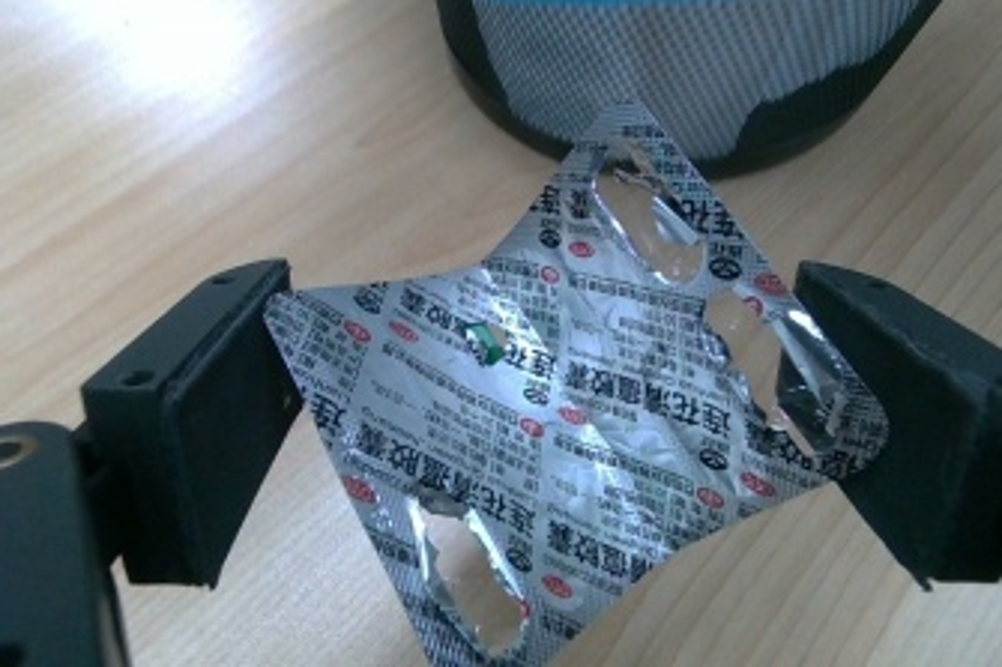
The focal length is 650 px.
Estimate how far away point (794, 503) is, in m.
0.192
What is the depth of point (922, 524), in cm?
7.6
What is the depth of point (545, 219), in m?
0.095
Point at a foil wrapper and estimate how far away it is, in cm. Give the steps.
Pixel: (536, 405)
Edge pixels: (356, 510), (773, 275)
Size in the image = sqrt((773 - 356)**2 + (510 - 275)**2) = 479 px
Physical size ~ 5.9 cm
Depth = focal length * physical size / size in the image = 650 * 5.9 / 479 = 8.0 cm
